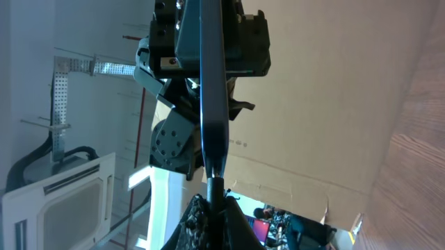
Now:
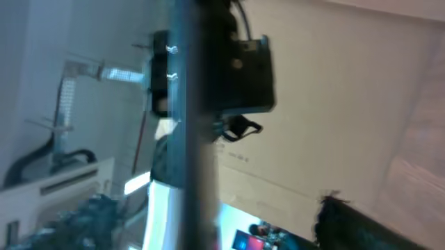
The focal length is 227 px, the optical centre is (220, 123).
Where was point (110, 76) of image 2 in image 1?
[102, 70]
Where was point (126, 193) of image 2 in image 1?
[129, 186]
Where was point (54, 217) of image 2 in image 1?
[60, 214]
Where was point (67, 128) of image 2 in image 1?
[65, 126]
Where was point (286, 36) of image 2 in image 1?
[278, 15]
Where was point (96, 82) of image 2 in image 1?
[88, 77]
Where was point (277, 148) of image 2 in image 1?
[275, 131]
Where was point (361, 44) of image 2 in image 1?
[355, 17]
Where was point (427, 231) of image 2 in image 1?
[428, 202]
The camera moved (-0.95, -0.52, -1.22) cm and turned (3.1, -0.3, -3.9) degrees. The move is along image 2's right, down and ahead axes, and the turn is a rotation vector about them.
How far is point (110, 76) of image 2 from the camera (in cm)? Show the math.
Same point in image 1: (102, 70)
Lens distortion: small
Corrected for the turn = (102, 70) rotated by (-3.1, 0.3, 3.9) degrees = (108, 75)
Parallax in x = 108 − 110 = -2 px, too small to triangulate
Estimated depth ≈ 245.8 cm
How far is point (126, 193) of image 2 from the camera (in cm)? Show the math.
Same point in image 1: (129, 186)
Lens distortion: small
Corrected for the turn = (129, 186) rotated by (-3.1, 0.3, 3.9) degrees = (124, 193)
Parallax in x = 124 − 126 = -2 px, too small to triangulate
Estimated depth ≈ 320.1 cm
